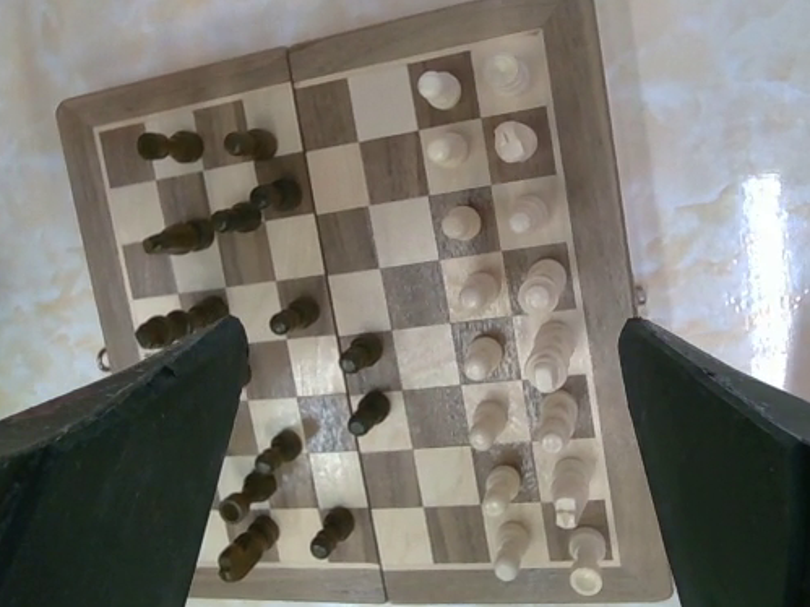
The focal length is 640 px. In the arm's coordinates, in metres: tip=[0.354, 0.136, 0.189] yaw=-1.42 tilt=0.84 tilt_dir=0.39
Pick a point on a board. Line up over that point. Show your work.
Board: at (361, 247)
Where the gripper would land: (520, 268)
Gap right in the picture ≈ -0.078 m
Gap up in the picture ≈ 0.008 m
Picture right, in the arm's axes = (cos(yaw), sin(yaw)) = (cos(-1.42), sin(-1.42)) = (0.150, -0.989)
Picture up, in the arm's axes = (-sin(yaw), cos(yaw)) = (0.989, 0.150)
Move = gap right · picture right + gap up · picture up = -0.078 · (0.150, -0.989) + 0.008 · (0.989, 0.150) = (-0.004, 0.078) m
Target = tip + move = (0.354, 0.136) + (-0.004, 0.078) = (0.350, 0.214) m
Length of the move = √((-0.004)² + 0.078²) = 0.078 m
Lined up before moving (within 0.02 m)? 0.078 ≥ 0.02, so no
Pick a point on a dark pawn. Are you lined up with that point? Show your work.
Dark pawn: at (340, 523)
Where the gripper would land: (520, 268)
Gap right in the picture ≈ -0.090 m
Gap up in the picture ≈ -0.134 m
Picture right, in the arm's axes = (cos(yaw), sin(yaw)) = (cos(-1.42), sin(-1.42)) = (0.150, -0.989)
Picture up, in the arm's axes = (-sin(yaw), cos(yaw)) = (0.989, 0.150)
Move = gap right · picture right + gap up · picture up = -0.090 · (0.150, -0.989) + (-0.134) · (0.989, 0.150) = (-0.146, 0.069) m
Target = tip + move = (0.354, 0.136) + (-0.146, 0.069) = (0.208, 0.205) m
Length of the move = √((-0.146)² + 0.069²) = 0.161 m
Lined up (within 0.02 m)? 0.161 ≥ 0.02, so no
